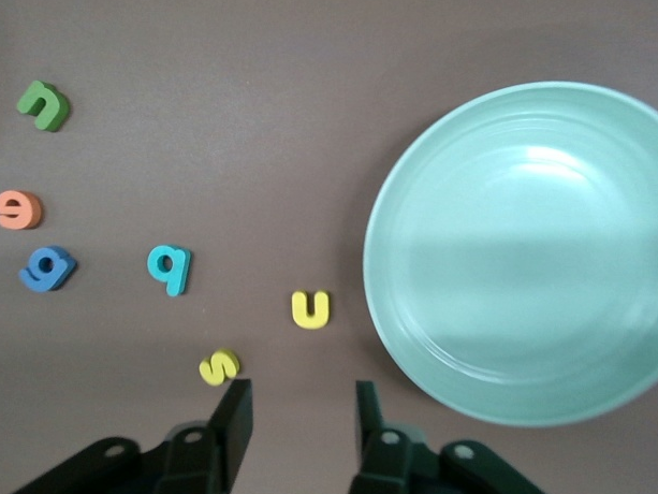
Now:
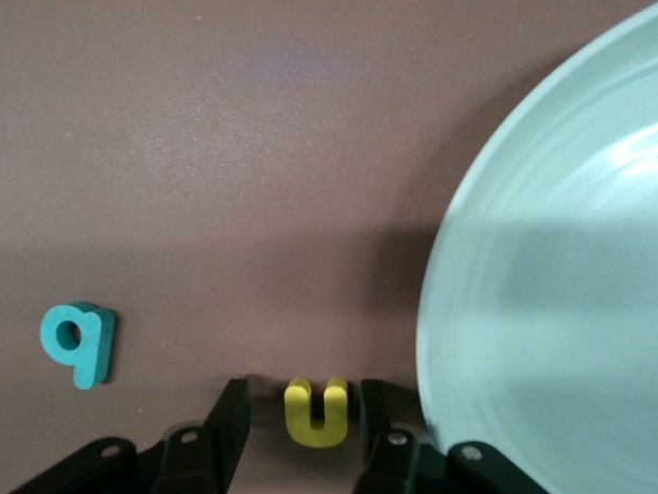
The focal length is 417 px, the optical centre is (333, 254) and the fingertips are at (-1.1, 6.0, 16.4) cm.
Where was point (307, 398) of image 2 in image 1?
[305, 298]
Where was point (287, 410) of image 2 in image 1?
[293, 305]
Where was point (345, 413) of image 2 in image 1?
[326, 308]
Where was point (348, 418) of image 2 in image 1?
[328, 312]
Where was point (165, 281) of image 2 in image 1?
[222, 233]
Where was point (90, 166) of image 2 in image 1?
[180, 163]
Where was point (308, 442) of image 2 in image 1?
[305, 325]
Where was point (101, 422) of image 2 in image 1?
[180, 318]
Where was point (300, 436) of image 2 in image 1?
[300, 321]
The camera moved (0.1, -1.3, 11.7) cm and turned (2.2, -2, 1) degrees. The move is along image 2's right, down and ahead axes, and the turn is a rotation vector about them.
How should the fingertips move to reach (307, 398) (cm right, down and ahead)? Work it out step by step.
Match in image 1: (305, 298)
Lens distortion: small
Without the rotation = (305, 298) rotated by (-2.2, 2, -1) degrees = (320, 315)
Disparity in y = 315 - 398 = -83 px
Pixels from centre = 315 - 254 = 61 px
Depth = (focal length * move down - pixels from centre * move ahead) / disparity = (417 * (-1.3) - 61 * 11.7) / (-83) = (-542.1 - 713.7) / (-83) = -1255.8 / (-83) = 15.1 cm
Right of the camera = (x - centre x) * depth / focal length = (307 - 333) * 15.1 / 417 = -0.9 cm
Down from the camera = (y - centre y) * depth / focal length = (398 - 254) * 15.1 / 417 = 5.2 cm
From the fingertips = (right, down, depth) - fingertips = (-0.9, 5.2, 15.1) - (-1.1, 6.0, 16.4) = (0.2, -0.8, -1.3) cm
Between the fingers? yes
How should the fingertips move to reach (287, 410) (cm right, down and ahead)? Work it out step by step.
Match in image 1: (293, 305)
Lens distortion: small
Without the rotation = (293, 305) rotated by (-2.2, 2, -1) degrees = (309, 322)
Disparity in y = 322 - 410 = -88 px
Pixels from centre = 322 - 254 = 68 px
Depth = (focal length * move down - pixels from centre * move ahead) / disparity = (417 * (-1.3) - 68 * 11.7) / (-88) = (-542.1 - 795.6) / (-88) = -1337.7 / (-88) = 15.2 cm
Right of the camera = (x - centre x) * depth / focal length = (287 - 333) * 15.2 / 417 = -1.7 cm
Down from the camera = (y - centre y) * depth / focal length = (410 - 254) * 15.2 / 417 = 5.7 cm
From the fingertips = (right, down, depth) - fingertips = (-1.7, 5.7, 15.2) - (-1.1, 6.0, 16.4) = (-0.6, -0.3, -1.2) cm
Between the fingers? yes
